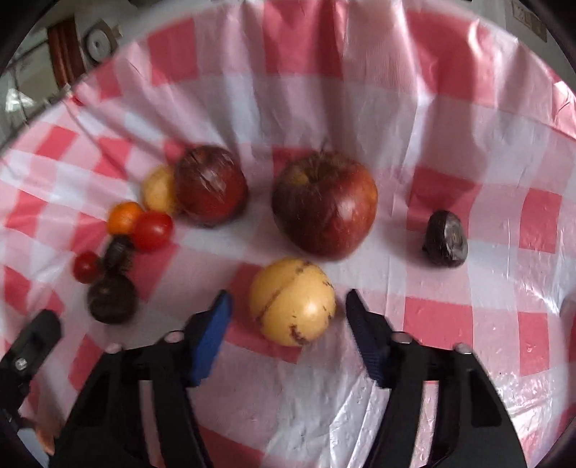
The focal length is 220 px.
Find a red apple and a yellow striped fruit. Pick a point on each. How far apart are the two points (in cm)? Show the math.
Red apple: pixel (325, 204), depth ≈ 10.8 cm
Yellow striped fruit: pixel (292, 301), depth ≈ 8.8 cm
Difference in the image plane ≈ 4.6 cm
Depth difference = 10.8 - 8.8 = 2.0 cm
Straight-line distance = √(difference in the image plane² + depth difference²) = √(4.6² + 2.0²) = 5.0 cm
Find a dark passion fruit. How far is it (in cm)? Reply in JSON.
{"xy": [445, 238], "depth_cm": 11.8}
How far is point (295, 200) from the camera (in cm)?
11.6
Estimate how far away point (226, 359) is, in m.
0.11
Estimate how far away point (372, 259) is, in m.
0.14
